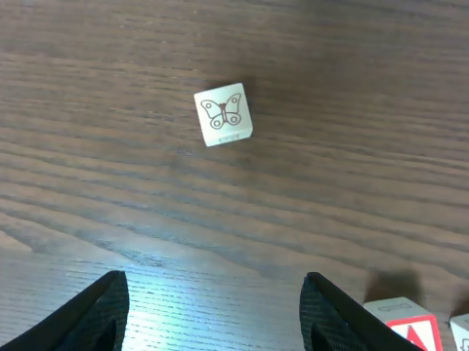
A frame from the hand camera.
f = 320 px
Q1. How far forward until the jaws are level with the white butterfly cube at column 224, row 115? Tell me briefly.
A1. That'd be 117mm.

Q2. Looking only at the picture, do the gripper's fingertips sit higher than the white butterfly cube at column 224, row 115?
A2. No.

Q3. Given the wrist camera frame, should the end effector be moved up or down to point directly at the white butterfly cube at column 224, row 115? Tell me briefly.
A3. Up, toward the white butterfly cube at column 224, row 115.

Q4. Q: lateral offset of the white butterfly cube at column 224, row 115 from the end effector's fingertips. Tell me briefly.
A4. 8mm right, more or less.

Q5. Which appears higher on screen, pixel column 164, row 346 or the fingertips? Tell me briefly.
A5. In the picture, the fingertips appear higher than pixel column 164, row 346.

